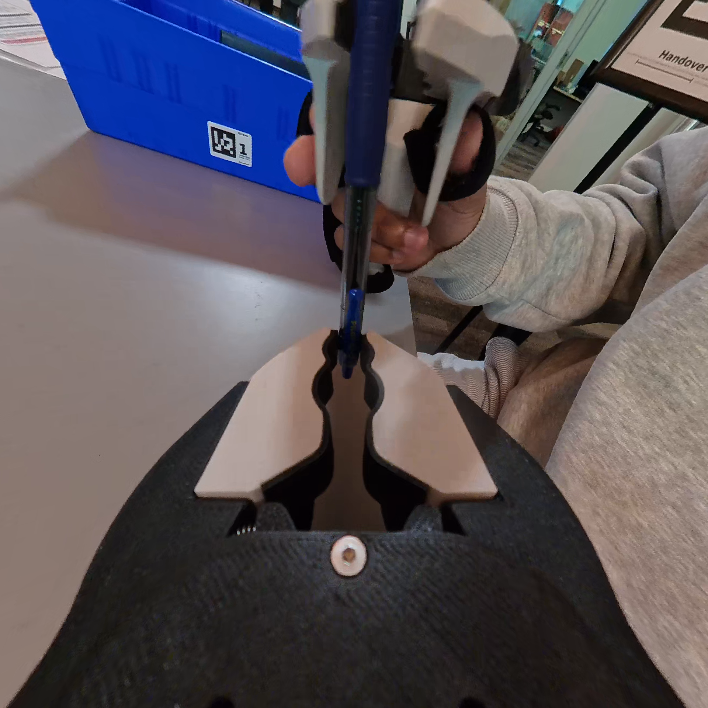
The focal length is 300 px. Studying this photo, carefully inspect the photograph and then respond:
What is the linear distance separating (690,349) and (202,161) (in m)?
0.431

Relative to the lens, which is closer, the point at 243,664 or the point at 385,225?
the point at 243,664

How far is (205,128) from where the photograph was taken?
28.0cm

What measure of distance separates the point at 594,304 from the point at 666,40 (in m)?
0.628

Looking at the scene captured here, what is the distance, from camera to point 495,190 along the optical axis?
23.9 centimetres

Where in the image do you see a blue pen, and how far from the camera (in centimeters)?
(356, 229), 9.6 centimeters

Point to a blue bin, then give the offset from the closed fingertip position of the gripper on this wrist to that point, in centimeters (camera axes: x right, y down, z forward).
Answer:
(153, 76), offset (-16.6, -22.2, 10.4)

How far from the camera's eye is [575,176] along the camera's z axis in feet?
7.845

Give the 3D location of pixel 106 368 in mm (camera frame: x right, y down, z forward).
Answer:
(-137, 8, 164)

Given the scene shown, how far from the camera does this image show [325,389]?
105mm

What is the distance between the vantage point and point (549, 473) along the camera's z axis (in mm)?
207

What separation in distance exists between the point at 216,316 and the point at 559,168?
10.755ft

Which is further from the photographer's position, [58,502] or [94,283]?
[94,283]

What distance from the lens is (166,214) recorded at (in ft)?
0.825

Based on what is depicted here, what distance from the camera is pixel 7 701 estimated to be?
95 millimetres

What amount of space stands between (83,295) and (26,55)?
15.05 inches

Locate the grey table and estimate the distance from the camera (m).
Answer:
(115, 306), 0.187 m

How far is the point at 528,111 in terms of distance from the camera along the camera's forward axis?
3.081 m

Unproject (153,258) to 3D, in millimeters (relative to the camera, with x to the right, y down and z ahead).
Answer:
(-148, -71, 219)
